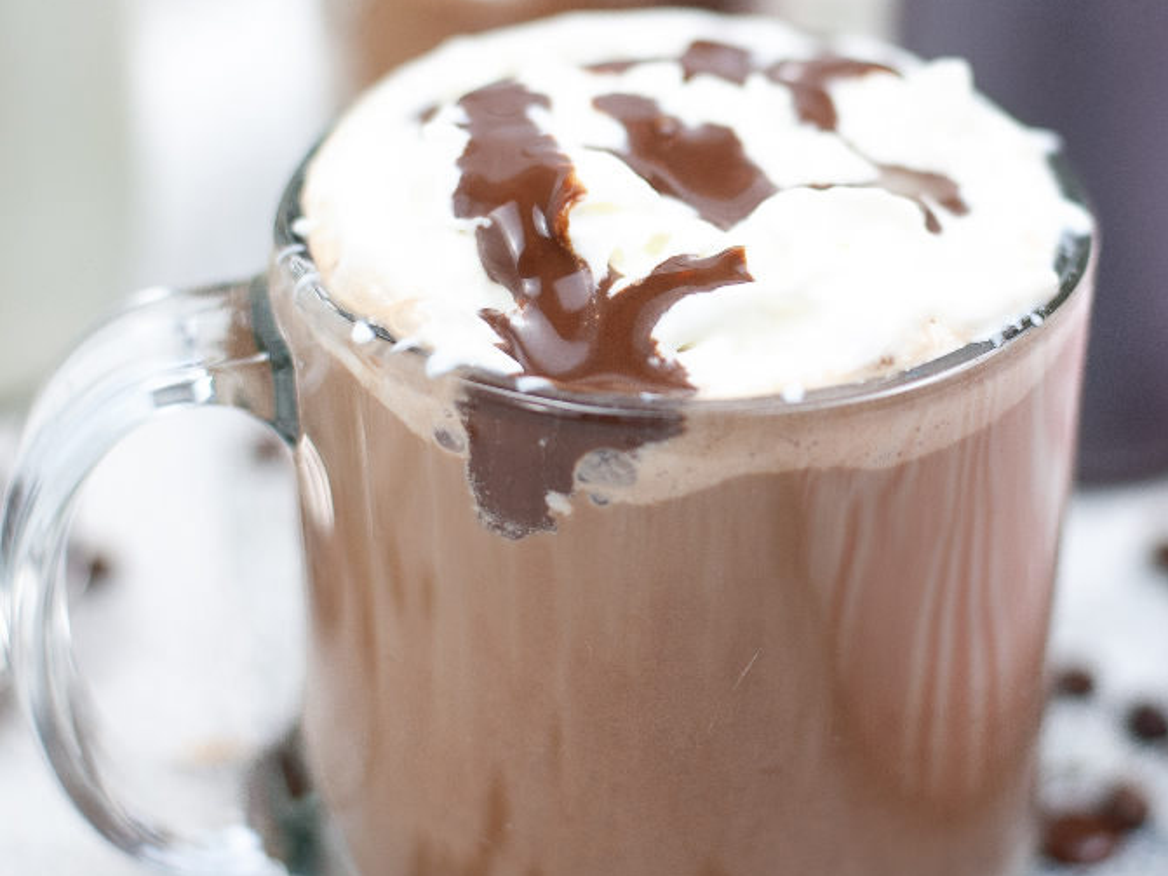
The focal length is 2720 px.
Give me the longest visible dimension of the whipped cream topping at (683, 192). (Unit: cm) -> 8.3 centimeters
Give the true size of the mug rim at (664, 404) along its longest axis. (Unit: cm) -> 7.5 centimeters
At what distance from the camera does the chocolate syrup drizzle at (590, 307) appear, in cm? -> 27.3 centimeters
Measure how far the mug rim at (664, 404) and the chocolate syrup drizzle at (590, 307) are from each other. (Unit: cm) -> 1.6 centimeters
